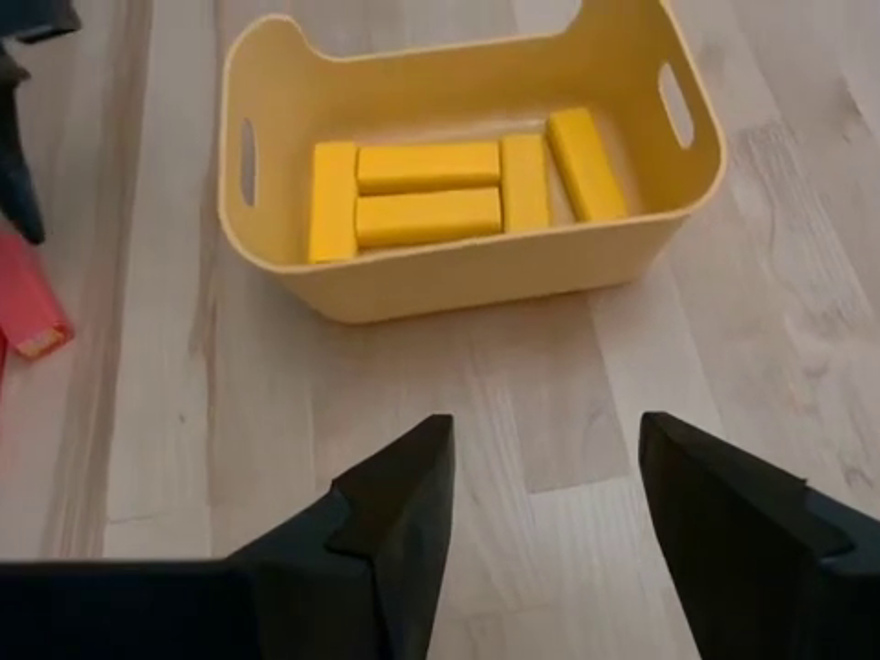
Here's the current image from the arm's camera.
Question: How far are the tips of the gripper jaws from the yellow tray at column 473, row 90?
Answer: About 25.9 centimetres.

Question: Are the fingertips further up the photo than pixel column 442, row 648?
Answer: Yes.

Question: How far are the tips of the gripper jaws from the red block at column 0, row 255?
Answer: About 32.4 centimetres.

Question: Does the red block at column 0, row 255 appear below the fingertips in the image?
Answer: No.

